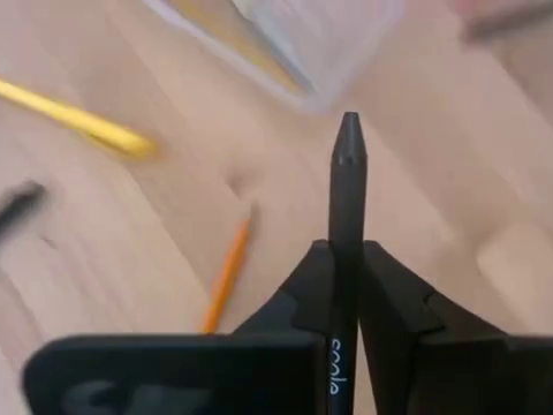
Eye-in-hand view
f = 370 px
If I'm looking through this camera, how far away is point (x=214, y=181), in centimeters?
About 23.5cm.
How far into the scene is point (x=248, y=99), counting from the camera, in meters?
Roughly 0.242m from the viewpoint.
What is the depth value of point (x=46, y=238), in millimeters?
239mm.
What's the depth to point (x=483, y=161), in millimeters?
Maybe 222mm.
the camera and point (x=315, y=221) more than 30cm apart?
nope
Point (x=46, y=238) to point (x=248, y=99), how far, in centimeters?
~15.0cm
